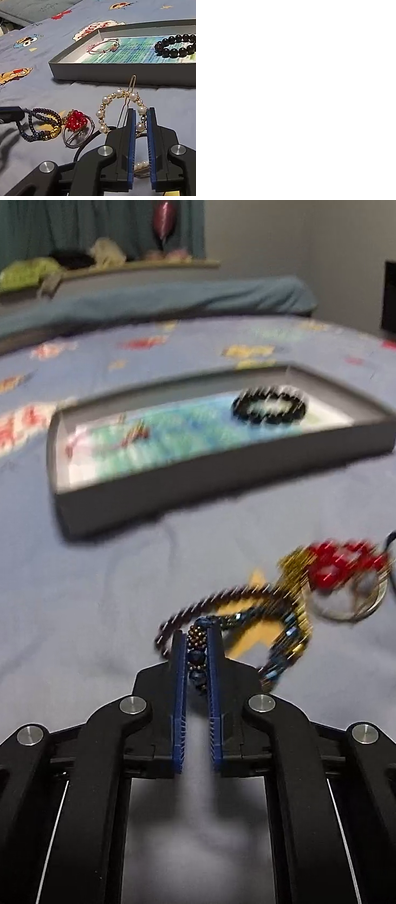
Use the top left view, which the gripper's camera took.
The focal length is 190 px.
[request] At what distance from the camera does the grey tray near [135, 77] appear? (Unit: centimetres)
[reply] The grey tray near [135, 77] is at a depth of 25.5 cm.
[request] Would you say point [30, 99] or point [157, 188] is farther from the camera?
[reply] In terms of distance to the camera, between point [30, 99] and point [157, 188] the larger belongs to point [30, 99].
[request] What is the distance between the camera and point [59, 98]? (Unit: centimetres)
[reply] The distance between the lens and point [59, 98] is 30.5 cm.
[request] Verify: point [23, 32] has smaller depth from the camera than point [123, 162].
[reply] No
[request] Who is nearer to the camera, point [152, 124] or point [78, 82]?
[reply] Comparing point [152, 124] and point [78, 82], the smaller distance from the camera belongs to point [152, 124].
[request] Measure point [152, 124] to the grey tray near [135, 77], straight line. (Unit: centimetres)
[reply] Point [152, 124] and the grey tray near [135, 77] are 16.2 cm apart.
